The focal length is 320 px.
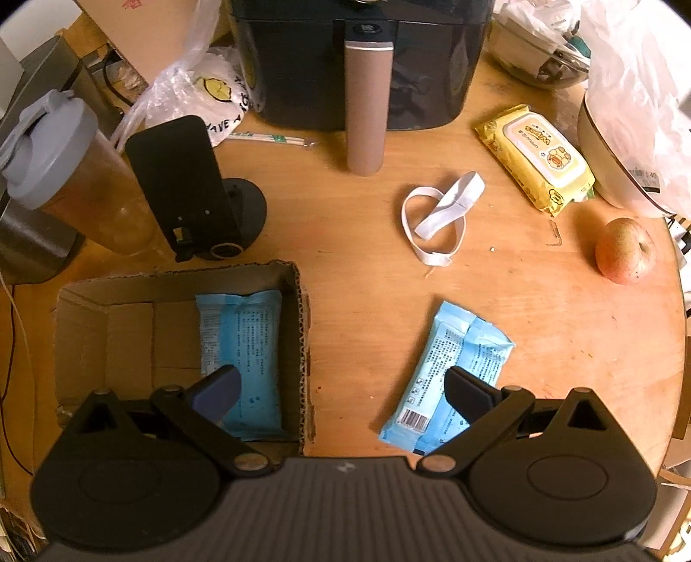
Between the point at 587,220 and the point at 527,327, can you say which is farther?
the point at 587,220

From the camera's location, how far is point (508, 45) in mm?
295

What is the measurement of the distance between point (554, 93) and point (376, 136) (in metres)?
0.391

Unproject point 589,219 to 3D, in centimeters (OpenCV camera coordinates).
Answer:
(30.0, -8.7, 29.8)

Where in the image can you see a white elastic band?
(436, 216)

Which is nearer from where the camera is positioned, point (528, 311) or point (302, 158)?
point (528, 311)

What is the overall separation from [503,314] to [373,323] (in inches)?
4.86

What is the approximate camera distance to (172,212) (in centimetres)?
21.9

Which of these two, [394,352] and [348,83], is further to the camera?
[394,352]

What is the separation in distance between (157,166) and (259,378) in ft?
0.571

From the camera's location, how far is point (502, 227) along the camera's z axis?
0.964 ft

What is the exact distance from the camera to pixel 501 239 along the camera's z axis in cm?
29.0

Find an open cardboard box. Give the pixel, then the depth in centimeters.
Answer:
(305, 329), 20.7 centimeters

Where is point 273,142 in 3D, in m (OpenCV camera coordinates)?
(-0.076, -0.163, 0.320)

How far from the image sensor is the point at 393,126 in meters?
0.301

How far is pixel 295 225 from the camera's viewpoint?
0.295m

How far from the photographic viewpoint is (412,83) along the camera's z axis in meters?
0.243

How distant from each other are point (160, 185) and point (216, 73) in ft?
0.599

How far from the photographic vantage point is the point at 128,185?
0.717 feet
